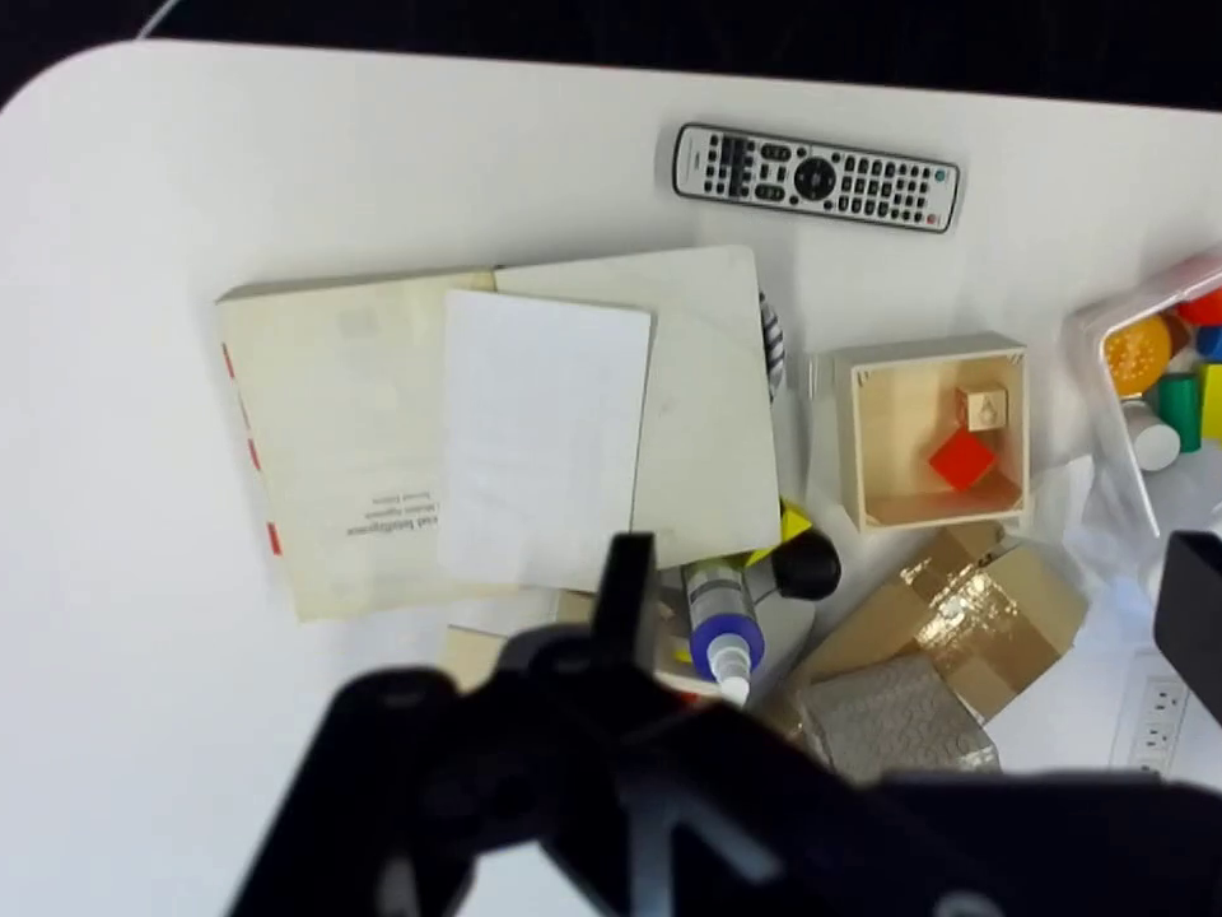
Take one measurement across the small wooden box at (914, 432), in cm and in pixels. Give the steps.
Real span ≈ 14.2 cm
Edge pixels: (840, 439), (1027, 423)
Span in pixels = √((1027 - 840)² + (439 - 423)²) = 188 px
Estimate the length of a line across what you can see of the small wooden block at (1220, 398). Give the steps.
Real span ≈ 6.2 cm
Edge pixels: (1220, 364), (1220, 440)
Span in pixels = 440 - 364 = 76 px
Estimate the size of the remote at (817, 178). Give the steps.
Real span ≈ 20.7 cm
Edge pixels: (673, 157), (956, 198)
Span in pixels = √((956 - 673)² + (198 - 157)²) = 286 px
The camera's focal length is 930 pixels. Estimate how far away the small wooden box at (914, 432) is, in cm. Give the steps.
Depth = focal length · real span / span in pixels = 930 · 14.2 / 188 = 70.2 cm
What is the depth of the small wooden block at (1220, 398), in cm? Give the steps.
Depth = focal length · real span / span in pixels = 930 · 6.2 / 76 = 75.9 cm
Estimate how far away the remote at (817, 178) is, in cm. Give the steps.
Depth = focal length · real span / span in pixels = 930 · 20.7 / 286 = 67.3 cm
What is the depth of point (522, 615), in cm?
74.1
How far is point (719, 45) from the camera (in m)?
1.354
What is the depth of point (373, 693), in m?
0.105
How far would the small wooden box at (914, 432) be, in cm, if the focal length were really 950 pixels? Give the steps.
Depth = focal length · real span / span in pixels = 950 · 14.2 / 188 = 71.8 cm
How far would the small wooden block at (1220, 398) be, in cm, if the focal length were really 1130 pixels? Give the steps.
Depth = focal length · real span / span in pixels = 1130 · 6.2 / 76 = 92.2 cm
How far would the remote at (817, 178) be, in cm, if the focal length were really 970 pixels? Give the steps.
Depth = focal length · real span / span in pixels = 970 · 20.7 / 286 = 70.2 cm
